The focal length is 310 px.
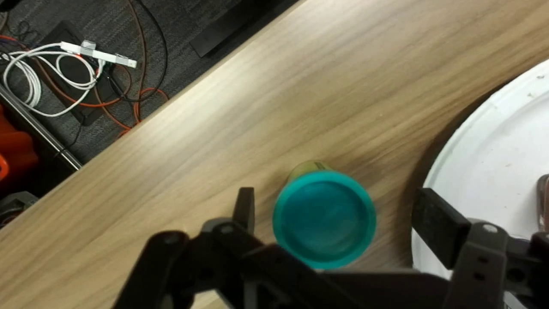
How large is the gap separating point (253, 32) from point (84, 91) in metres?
0.719

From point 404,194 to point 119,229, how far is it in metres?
0.195

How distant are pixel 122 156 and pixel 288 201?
12.2 centimetres

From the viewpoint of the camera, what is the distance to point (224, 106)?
0.649ft

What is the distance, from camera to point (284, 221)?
0.512 ft

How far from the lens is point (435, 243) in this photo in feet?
0.449

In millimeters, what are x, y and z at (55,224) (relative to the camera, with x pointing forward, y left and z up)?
(220, 154, -48)

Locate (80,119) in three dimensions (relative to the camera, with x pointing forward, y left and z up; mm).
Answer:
(1296, 804, 150)

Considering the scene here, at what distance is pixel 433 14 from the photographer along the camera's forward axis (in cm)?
18.2

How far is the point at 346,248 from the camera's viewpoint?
0.159 metres

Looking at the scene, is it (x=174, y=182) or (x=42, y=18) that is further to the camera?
(x=42, y=18)

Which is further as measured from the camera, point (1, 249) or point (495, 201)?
point (1, 249)

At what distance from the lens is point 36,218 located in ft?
0.721

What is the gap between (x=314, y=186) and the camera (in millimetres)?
155

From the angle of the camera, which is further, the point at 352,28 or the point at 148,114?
the point at 148,114

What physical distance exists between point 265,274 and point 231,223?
35mm

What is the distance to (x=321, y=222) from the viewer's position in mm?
159
